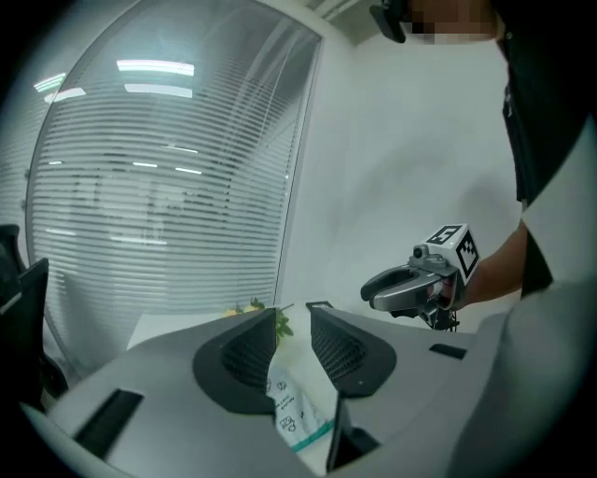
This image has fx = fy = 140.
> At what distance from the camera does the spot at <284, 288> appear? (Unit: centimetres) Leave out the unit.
58.8
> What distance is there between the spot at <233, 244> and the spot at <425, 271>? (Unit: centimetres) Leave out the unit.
52.6
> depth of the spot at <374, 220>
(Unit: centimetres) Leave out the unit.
54.2
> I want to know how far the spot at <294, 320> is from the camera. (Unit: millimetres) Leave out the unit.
480
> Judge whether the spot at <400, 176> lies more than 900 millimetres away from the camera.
nope
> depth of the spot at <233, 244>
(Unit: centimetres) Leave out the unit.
47.8
